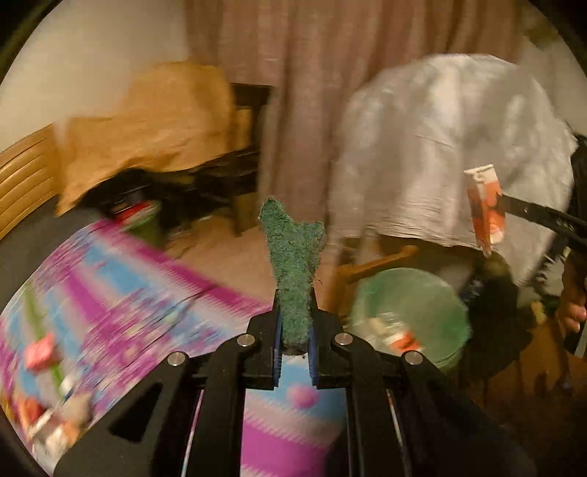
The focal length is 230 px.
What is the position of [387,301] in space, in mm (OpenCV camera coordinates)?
(229, 147, 512)

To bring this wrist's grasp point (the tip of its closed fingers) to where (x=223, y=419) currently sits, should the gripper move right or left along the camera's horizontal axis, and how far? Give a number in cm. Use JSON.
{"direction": "left", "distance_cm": 1.8}

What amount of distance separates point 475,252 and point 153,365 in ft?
3.37

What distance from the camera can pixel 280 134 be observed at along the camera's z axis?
1.20 meters

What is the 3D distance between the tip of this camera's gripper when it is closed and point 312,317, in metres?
0.04

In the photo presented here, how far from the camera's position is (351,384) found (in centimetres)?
5.7

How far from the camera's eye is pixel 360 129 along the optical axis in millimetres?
836

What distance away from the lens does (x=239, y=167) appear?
131.3 cm

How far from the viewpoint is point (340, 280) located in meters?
0.47

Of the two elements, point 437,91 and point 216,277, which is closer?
point 437,91

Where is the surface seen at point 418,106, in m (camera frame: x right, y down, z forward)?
(0.385, -0.424, 0.532)

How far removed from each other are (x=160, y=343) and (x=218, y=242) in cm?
112.0

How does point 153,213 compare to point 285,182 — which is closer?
point 153,213

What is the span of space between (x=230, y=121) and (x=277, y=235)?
1153 mm

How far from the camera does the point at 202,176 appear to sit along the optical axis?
52.23 inches

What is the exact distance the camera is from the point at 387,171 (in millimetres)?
691

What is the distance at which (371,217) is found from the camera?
2.610 ft

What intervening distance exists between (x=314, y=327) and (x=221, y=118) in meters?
1.53

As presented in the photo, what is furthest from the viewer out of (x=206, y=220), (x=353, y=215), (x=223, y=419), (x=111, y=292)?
(x=206, y=220)

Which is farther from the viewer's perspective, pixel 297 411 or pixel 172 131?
pixel 172 131

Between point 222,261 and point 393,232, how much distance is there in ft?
3.16

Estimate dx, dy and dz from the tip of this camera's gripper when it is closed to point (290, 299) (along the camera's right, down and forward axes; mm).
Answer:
(-2, -9, -31)

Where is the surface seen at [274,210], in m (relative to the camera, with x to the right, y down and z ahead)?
(-0.013, -0.020, 0.134)

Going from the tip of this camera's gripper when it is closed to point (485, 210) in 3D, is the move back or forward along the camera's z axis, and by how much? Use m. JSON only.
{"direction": "forward", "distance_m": 0.020}

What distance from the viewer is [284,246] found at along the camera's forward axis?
0.396 feet

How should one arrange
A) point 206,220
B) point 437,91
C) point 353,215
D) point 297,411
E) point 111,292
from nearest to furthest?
1. point 297,411
2. point 111,292
3. point 437,91
4. point 353,215
5. point 206,220

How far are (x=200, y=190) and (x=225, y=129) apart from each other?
44.9 centimetres
